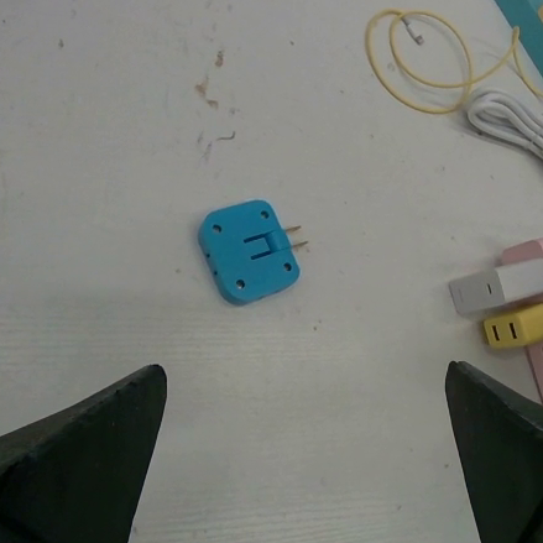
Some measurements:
**Question:** In a left-right flipped copy of this picture, which side would the blue adapter be on relative to the yellow plug located at (520, 328), left or right?
A) right
B) left
**Answer:** A

**Question:** If I stand where the camera is, which way do I move my hand to go from the yellow plug located at (520, 328) to the blue adapter, left or right?
A) right
B) left
**Answer:** B

